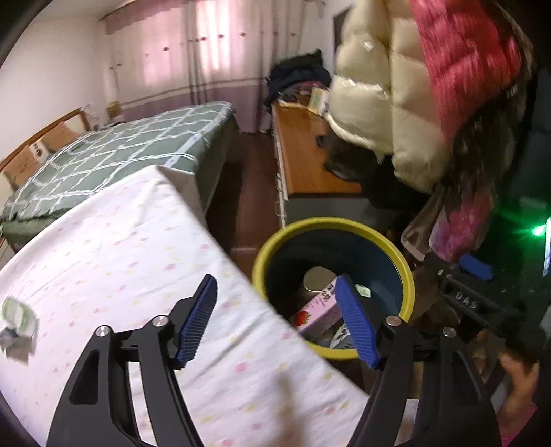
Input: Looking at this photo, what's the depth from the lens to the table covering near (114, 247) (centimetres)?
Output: About 24.7 cm
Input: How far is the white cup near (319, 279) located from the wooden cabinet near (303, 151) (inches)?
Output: About 26.0 in
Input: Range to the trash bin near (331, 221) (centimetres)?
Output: About 35.6 cm
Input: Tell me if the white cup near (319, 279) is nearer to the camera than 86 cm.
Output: Yes
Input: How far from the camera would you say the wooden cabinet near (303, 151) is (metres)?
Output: About 0.889 m
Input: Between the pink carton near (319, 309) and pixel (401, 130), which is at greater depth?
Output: The pink carton near (319, 309)
